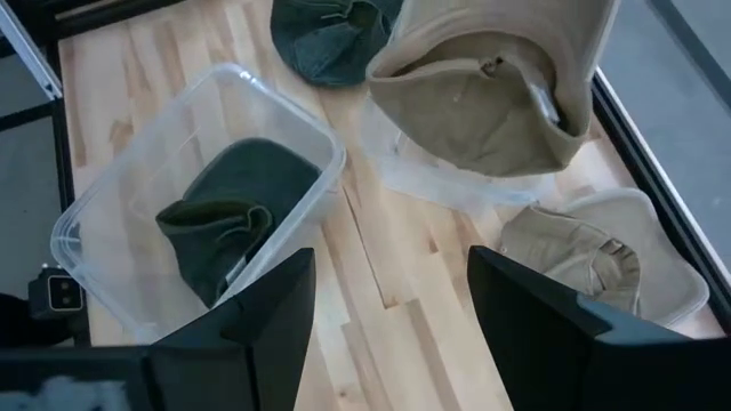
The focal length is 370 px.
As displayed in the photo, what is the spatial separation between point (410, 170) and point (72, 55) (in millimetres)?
565

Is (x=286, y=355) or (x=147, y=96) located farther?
(x=147, y=96)

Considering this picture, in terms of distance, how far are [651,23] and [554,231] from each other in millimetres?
1633

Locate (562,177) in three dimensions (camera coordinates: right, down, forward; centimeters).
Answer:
(26.2, -3.6, 48.7)

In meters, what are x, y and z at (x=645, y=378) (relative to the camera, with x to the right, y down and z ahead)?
(0.037, 0.023, 0.048)

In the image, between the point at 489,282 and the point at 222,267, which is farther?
the point at 222,267

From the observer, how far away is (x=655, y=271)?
0.43m

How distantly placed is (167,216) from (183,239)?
0.141 feet

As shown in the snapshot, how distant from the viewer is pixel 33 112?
566mm

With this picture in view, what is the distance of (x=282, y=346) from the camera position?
75mm

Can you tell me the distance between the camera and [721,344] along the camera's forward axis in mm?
39

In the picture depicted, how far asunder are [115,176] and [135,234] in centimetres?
14.9

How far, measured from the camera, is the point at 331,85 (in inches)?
20.83

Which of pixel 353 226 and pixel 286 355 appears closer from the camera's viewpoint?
pixel 286 355

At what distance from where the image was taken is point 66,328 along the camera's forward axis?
45.7 cm

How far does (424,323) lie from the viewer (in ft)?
1.46

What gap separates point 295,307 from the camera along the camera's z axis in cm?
8.3
